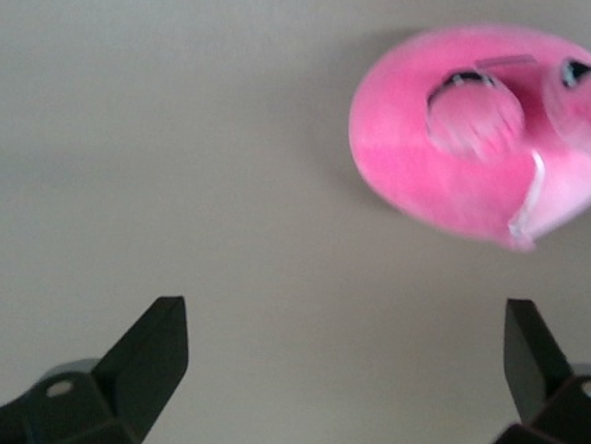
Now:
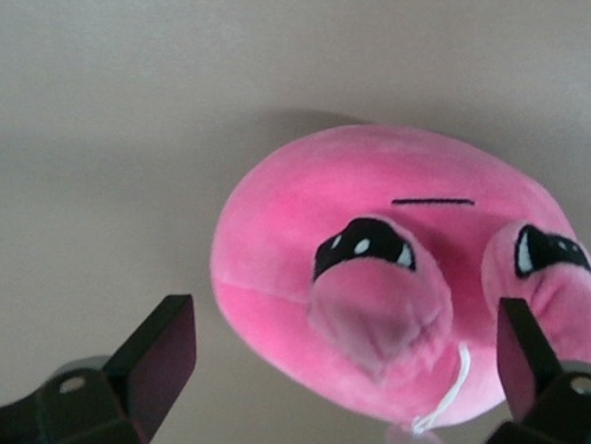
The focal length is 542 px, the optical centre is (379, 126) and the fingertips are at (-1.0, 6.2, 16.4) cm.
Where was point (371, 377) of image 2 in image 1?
[473, 157]
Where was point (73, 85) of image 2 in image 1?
[229, 35]
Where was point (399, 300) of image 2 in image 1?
[486, 100]
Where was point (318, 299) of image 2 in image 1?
[433, 117]
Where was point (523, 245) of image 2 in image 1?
[566, 68]
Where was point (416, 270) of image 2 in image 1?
[495, 87]
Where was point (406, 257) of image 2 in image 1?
[487, 82]
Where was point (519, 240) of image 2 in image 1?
[563, 64]
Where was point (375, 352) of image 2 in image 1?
[474, 133]
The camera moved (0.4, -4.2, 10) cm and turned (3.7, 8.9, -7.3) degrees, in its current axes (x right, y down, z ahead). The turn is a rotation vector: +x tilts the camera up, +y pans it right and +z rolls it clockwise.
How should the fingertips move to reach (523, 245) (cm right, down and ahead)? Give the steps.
In image 1: (566, 68)
Lens distortion: small
Corrected for the turn = (566, 68) rotated by (-3.7, -8.9, 7.3) degrees = (479, 123)
Parallax in y = 123 − 245 = -122 px
Pixels from centre = 123 − 126 = -3 px
Depth = (focal length × move down − pixels from centre × move ahead) ÷ parallax = (542 × (-4.2) − (-3) × 10) ÷ (-122) = (-2276.4 − (-30)) ÷ (-122) = -2246.4 ÷ (-122) = 18.4 cm
Right of the camera = (x − centre x) × depth ÷ focal length = (523 − 379) × 18.4 ÷ 542 = 4.9 cm
Down from the camera = (y − centre y) × depth ÷ focal length = (245 − 126) × 18.4 ÷ 542 = 4.0 cm
From the fingertips = (right, down, depth) − fingertips = (4.9, 4.0, 18.4) − (-1.0, 6.2, 16.4) = (5.9, -2.2, 2.0) cm
Would closing now pinch that exact spot? no
